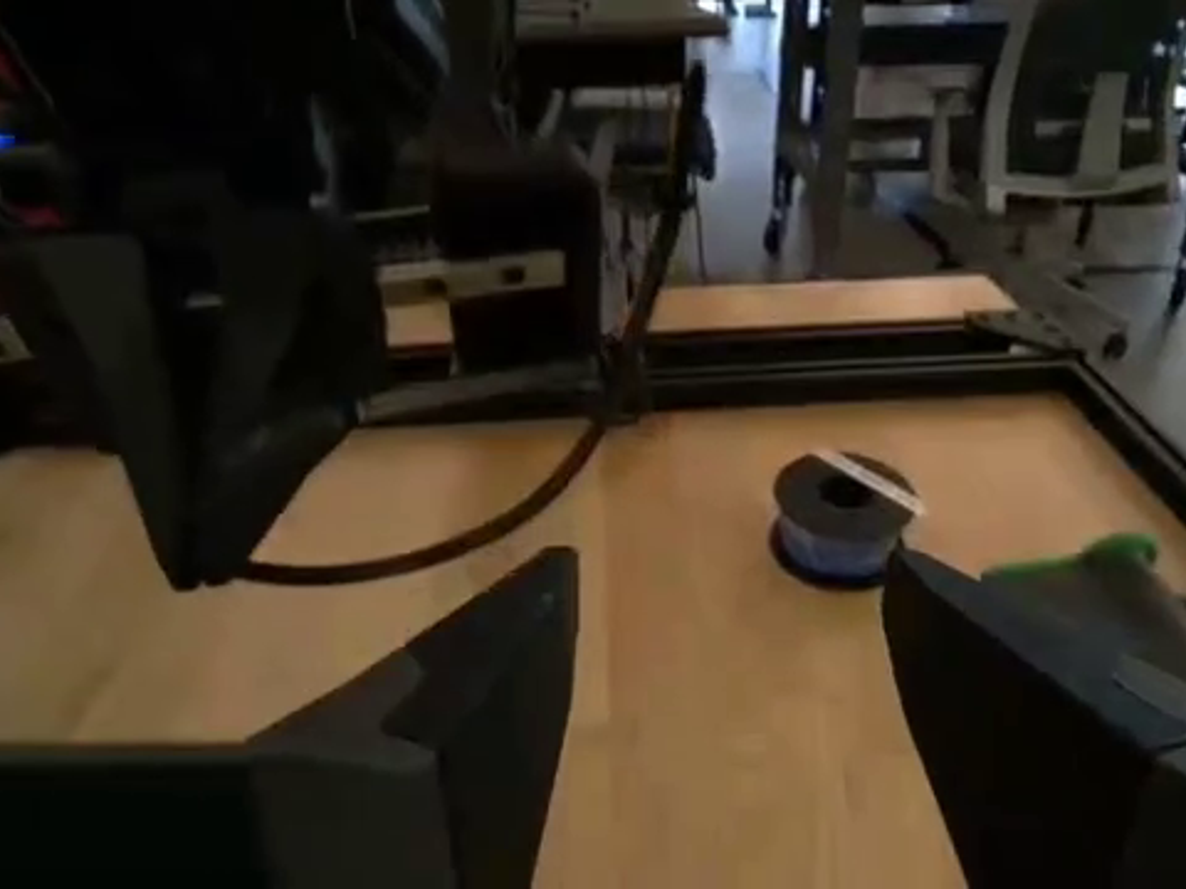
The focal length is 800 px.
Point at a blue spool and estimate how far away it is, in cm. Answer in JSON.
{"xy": [836, 527], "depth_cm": 36.8}
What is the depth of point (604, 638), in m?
0.358
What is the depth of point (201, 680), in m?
0.340
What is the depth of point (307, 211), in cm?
20.4
